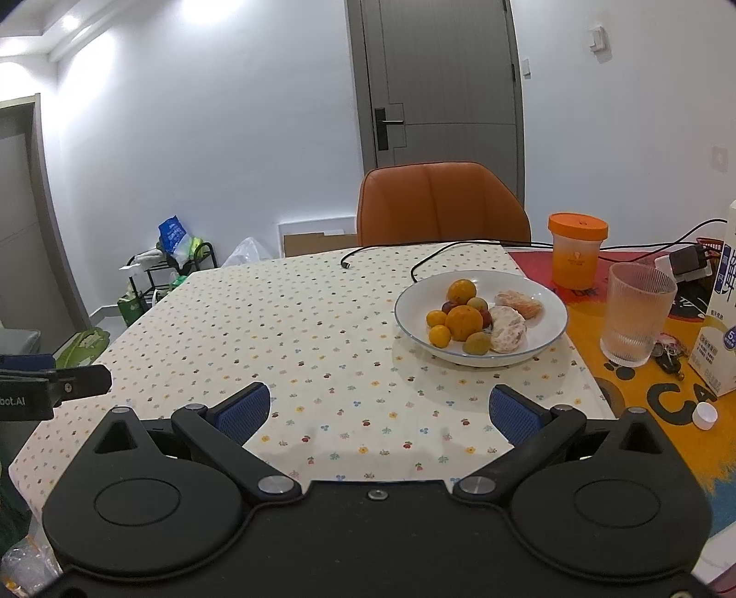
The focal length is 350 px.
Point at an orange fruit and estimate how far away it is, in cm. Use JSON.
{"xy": [463, 320], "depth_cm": 37.4}
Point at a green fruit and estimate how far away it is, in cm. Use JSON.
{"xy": [479, 343], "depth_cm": 35.1}
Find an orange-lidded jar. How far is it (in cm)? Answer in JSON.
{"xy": [578, 235], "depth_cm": 44.0}
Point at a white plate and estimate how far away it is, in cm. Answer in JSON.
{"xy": [425, 296], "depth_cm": 45.4}
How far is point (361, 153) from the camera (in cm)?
170.9
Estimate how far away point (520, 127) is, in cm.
158.9
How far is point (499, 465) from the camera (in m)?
0.063
